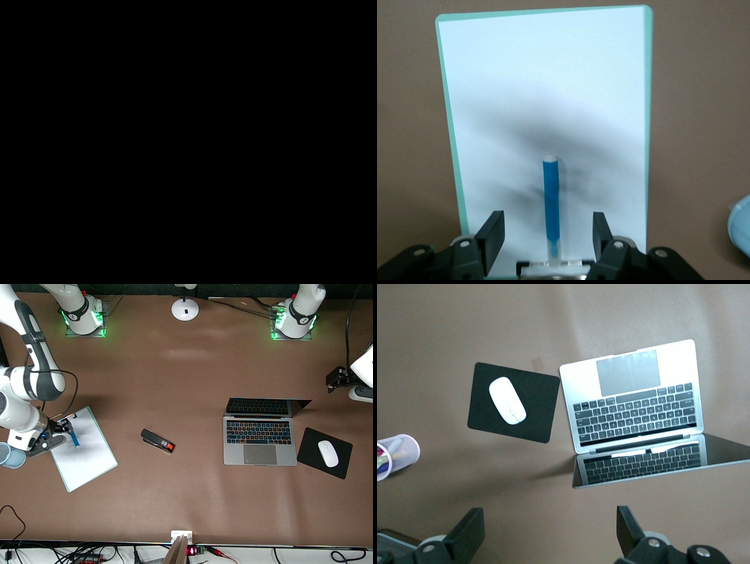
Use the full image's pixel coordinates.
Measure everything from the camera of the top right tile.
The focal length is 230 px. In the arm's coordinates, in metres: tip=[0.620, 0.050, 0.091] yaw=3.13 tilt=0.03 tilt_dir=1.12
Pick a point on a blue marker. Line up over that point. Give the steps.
Blue marker: pixel (551, 203)
Going straight down, the gripper lands at: (555, 185)
Offset right in the image ≈ -0.005 m
Offset up in the image ≈ -0.021 m
Image right, in the arm's axes = (cos(yaw), sin(yaw)) = (cos(3.13), sin(3.13)) = (-1.000, 0.012)
Image up, in the arm's axes = (-sin(yaw), cos(yaw)) = (-0.012, -1.000)
Move = offset right × image right + offset up × image up = -0.005 × (-1.000, 0.012) + (-0.021) × (-0.012, -1.000) = (0.005, 0.021) m
New position = tip + move = (0.620, 0.050) + (0.005, 0.021) = (0.625, 0.071) m
Distance to move = √(0.005² + 0.021²) = 0.022 m
Lined up to begin with (within 0.02 m)? 0.022 ≥ 0.02, so no
